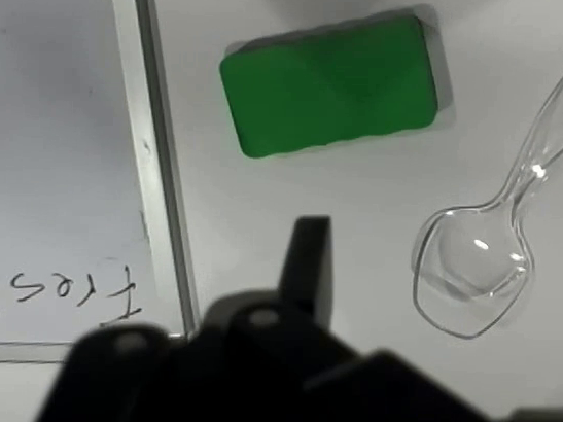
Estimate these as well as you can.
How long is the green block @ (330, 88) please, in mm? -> 113 millimeters or so.
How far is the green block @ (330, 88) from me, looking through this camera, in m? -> Close to 0.377 meters.
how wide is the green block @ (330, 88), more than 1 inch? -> Yep
